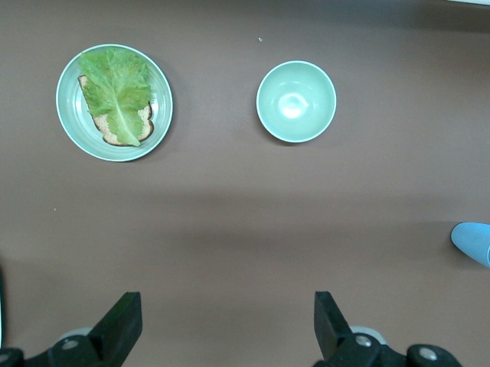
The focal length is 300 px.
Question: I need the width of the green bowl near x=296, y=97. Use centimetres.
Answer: Around 13.4 centimetres.

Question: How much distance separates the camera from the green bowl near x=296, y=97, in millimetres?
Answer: Around 535 millimetres.

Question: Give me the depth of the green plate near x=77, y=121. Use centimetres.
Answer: Around 52.4 centimetres.

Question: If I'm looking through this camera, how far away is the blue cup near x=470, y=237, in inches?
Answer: Around 21.6 inches.

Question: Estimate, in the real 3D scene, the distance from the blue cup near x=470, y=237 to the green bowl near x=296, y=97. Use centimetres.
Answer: Around 41.6 centimetres.

